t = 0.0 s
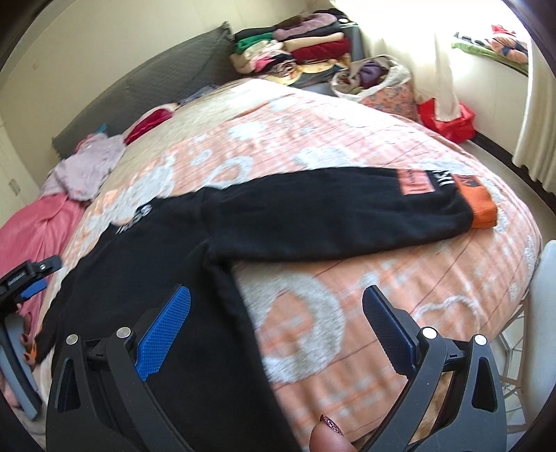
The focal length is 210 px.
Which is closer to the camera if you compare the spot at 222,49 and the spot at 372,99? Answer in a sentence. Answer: Weighing the spot at 222,49 against the spot at 372,99 for camera distance, the nearer is the spot at 372,99.
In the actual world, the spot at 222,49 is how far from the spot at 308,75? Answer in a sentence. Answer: The 3D distance between the spot at 222,49 and the spot at 308,75 comes to 90.0cm.
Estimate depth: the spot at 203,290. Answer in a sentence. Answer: In this image, the depth of the spot at 203,290 is roughly 19.7cm.
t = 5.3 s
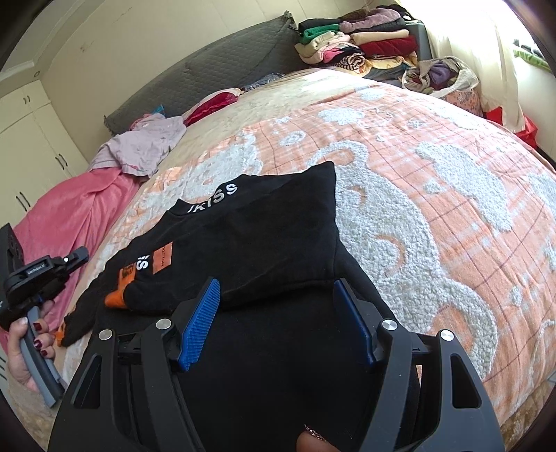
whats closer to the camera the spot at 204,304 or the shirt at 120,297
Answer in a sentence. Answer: Of the spot at 204,304 and the shirt at 120,297, the one in front from the camera's view is the spot at 204,304.
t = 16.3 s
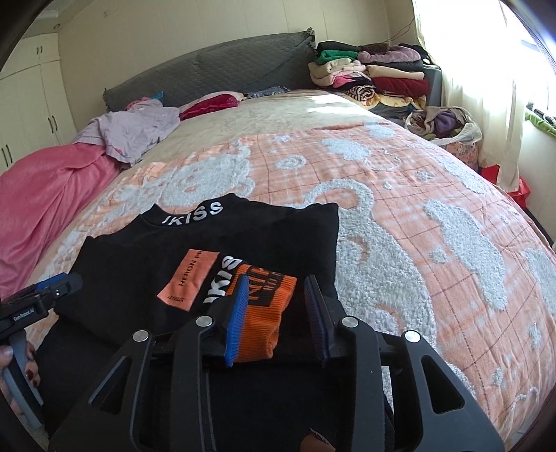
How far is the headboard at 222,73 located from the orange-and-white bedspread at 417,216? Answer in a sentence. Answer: In the real scene, the headboard at 222,73 and the orange-and-white bedspread at 417,216 are separated by 194.9cm, point to point.
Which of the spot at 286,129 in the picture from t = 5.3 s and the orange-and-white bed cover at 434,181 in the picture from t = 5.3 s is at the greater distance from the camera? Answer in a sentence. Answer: Of the spot at 286,129 in the picture from t = 5.3 s and the orange-and-white bed cover at 434,181 in the picture from t = 5.3 s, the one farther from the camera is the spot at 286,129 in the picture from t = 5.3 s.
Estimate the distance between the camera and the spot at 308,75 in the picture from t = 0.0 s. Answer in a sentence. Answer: The z-distance from the camera to the spot at 308,75 in the picture from t = 0.0 s is 126.6cm.
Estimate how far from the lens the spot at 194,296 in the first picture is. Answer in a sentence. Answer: The image puts the spot at 194,296 in the first picture at a depth of 19.7cm.
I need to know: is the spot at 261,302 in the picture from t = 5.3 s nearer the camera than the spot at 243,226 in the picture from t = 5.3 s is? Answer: yes
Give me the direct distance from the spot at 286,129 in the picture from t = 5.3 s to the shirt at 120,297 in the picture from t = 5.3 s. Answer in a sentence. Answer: The distance from the spot at 286,129 in the picture from t = 5.3 s to the shirt at 120,297 in the picture from t = 5.3 s is 47.7cm.
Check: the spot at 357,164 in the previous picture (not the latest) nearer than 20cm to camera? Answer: no
